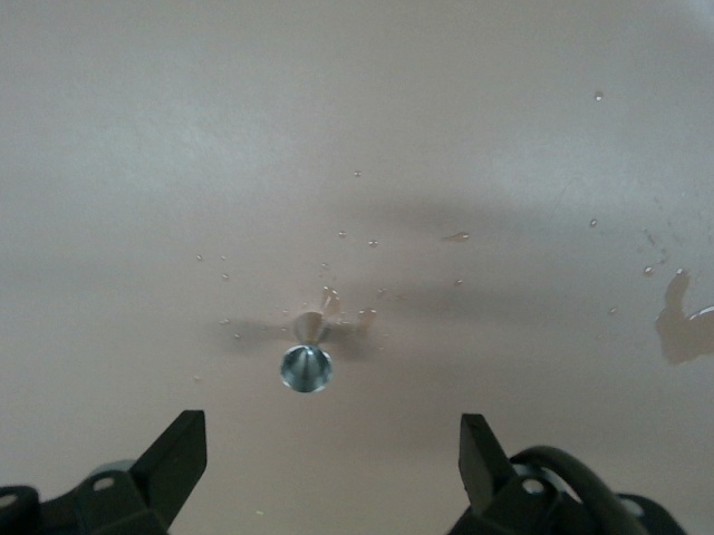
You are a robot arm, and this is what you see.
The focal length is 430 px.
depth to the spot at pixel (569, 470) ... 13 centimeters
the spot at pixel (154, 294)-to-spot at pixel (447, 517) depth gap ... 9 centimeters
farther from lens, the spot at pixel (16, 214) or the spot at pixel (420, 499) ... the spot at pixel (420, 499)
